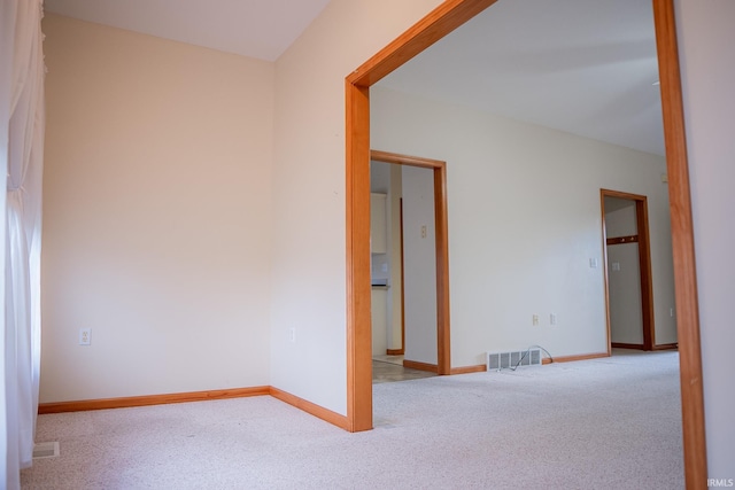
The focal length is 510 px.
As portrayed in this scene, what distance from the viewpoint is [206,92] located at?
12.2 ft

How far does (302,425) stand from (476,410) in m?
1.06

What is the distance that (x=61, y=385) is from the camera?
10.3 feet

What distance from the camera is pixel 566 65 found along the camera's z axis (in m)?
4.09

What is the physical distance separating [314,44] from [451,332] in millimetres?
2661

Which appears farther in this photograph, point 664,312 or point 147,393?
point 664,312

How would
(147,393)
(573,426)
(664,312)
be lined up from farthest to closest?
(664,312)
(147,393)
(573,426)

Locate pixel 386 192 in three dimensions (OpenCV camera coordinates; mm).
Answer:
(257, -716, 6969)

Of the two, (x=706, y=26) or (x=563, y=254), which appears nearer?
(x=706, y=26)

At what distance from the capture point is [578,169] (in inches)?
226

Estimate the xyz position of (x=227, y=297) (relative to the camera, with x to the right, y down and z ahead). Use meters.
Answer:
(-1.00, 0.38, 3.68)

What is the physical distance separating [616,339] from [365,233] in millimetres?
5395

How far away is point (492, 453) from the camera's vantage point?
7.35 feet

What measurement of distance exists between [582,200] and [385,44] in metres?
3.93

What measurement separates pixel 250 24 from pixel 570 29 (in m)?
2.15

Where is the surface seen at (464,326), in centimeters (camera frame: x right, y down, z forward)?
(88, 74, 466)

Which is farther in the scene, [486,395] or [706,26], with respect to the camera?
[486,395]

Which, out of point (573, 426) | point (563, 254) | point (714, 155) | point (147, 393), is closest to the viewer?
point (714, 155)

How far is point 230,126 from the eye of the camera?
3.79 meters

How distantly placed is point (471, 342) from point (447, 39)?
2.61 metres

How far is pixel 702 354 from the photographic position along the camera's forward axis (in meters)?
1.24

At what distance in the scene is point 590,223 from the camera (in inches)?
226

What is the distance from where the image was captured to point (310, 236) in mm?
3215
